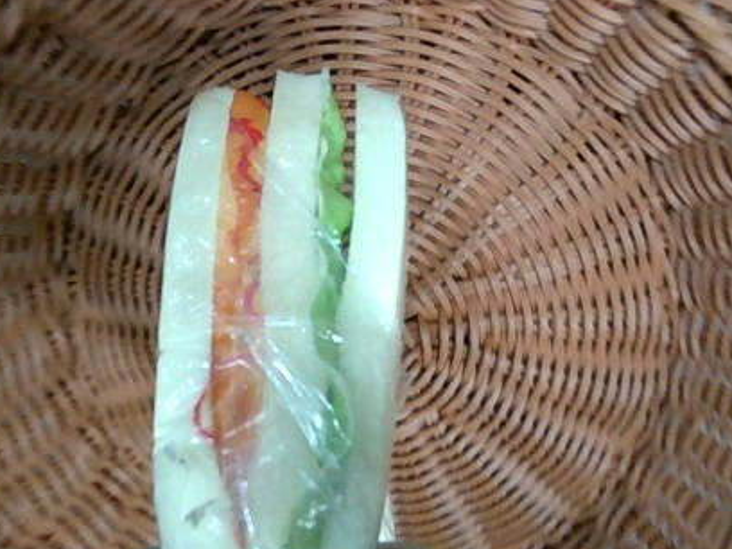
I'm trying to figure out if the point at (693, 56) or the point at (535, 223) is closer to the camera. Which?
It's the point at (693, 56).
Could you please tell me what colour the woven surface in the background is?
The woven surface is brown.
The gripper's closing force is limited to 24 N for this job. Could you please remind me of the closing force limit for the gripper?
24 N
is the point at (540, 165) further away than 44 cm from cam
no
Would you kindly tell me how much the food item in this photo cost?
I'm sorry, but I can't tell the price from the photo.
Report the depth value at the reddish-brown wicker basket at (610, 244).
Roughly 22.8 cm.
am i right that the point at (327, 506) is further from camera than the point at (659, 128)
no
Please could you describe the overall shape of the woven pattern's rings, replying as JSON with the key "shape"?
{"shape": "round"}
